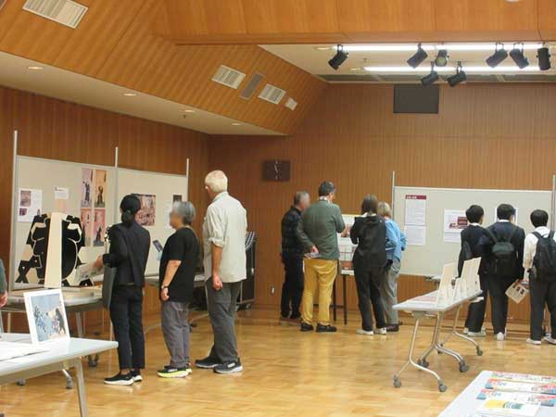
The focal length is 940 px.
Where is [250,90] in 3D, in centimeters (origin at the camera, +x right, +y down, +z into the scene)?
(-32, -140, 1115)

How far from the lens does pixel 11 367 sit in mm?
4086

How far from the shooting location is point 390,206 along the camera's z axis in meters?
13.0

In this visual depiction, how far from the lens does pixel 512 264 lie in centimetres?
1045

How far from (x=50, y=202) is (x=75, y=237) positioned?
3.92ft

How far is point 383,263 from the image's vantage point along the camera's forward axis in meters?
10.5

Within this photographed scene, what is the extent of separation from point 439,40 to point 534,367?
123 inches

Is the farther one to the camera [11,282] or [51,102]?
[51,102]

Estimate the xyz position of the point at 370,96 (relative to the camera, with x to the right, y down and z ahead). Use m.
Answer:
(1.29, -1.57, 13.23)

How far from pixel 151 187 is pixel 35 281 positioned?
2.60 m

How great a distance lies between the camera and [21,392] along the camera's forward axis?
700cm

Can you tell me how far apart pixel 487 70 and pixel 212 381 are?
610cm

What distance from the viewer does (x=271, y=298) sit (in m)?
13.6

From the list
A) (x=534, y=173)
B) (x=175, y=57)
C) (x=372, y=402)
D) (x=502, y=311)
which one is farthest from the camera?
(x=534, y=173)

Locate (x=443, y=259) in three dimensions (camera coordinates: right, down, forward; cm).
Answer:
(199, 62, 1137)

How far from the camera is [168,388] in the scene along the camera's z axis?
7234 millimetres

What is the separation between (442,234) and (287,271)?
1.93 meters

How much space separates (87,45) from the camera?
770 centimetres

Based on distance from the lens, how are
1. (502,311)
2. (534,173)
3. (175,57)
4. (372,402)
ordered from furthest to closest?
(534,173)
(502,311)
(175,57)
(372,402)

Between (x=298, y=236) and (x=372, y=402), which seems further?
(x=298, y=236)

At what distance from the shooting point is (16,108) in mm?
9172

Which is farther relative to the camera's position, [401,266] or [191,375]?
[401,266]

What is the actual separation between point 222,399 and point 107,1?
322 centimetres
